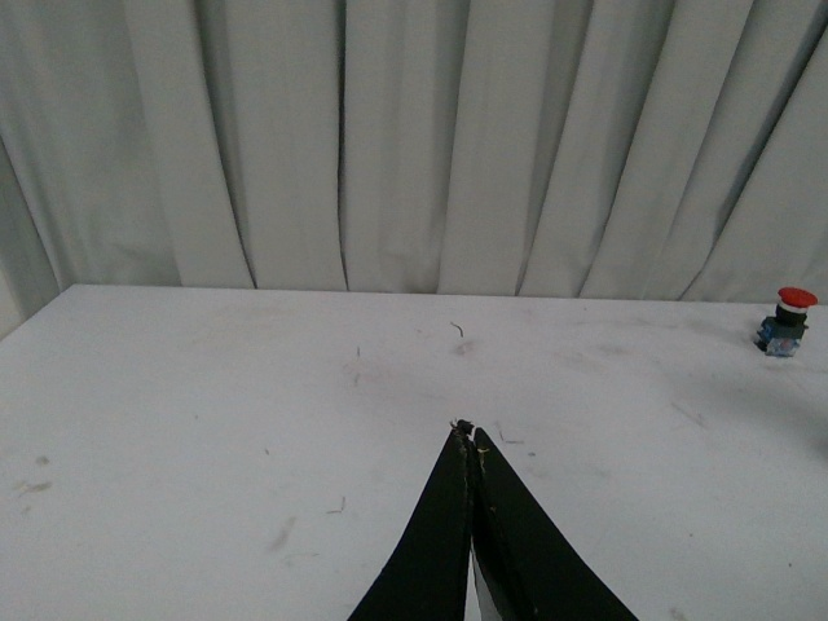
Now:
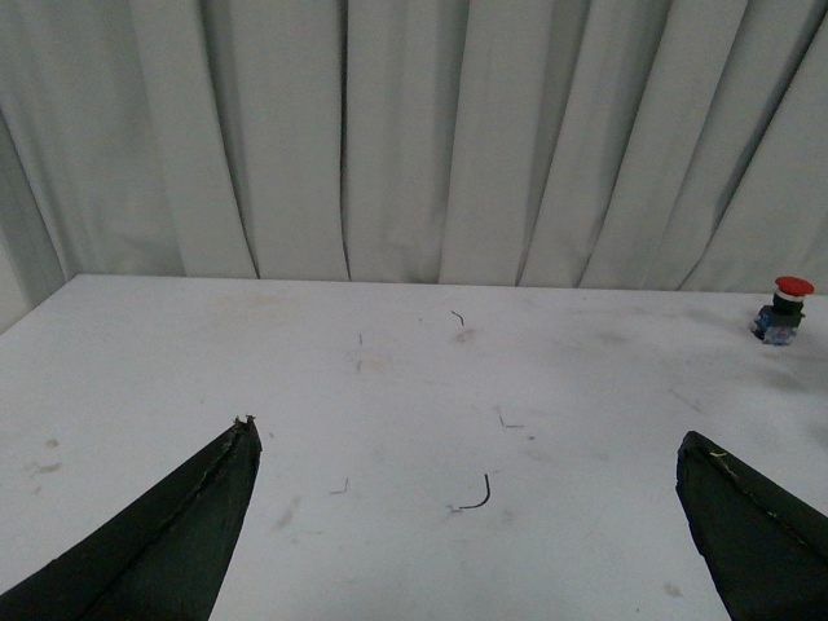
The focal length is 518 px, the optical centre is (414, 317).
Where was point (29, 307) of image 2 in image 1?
[21, 318]
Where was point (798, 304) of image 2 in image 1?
[802, 316]
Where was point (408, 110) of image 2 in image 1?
[406, 120]
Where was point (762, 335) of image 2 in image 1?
[765, 347]
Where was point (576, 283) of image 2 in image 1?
[576, 294]
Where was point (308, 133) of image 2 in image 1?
[305, 143]
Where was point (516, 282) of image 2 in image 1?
[516, 292]
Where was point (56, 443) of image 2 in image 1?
[46, 460]
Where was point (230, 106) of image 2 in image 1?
[227, 116]
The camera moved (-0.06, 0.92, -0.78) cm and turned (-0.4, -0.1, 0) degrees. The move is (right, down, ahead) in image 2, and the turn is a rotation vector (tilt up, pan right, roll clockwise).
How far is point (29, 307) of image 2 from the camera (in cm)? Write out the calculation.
In image 1: (21, 318)
Lens distortion: small
Corrected for the turn = (21, 318) rotated by (0.4, 0.1, 0) degrees = (22, 314)
Parallax in x = 22 − 29 = -7 px, too small to triangulate
Estimated depth ≈ 62.1 cm
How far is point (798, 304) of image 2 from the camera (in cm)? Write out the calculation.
In image 1: (802, 316)
Lens distortion: small
Corrected for the turn = (802, 316) rotated by (0.4, 0.1, 0) degrees = (803, 312)
Parallax in y = 312 − 304 = 8 px, too small to triangulate
Estimated depth ≈ 58.3 cm
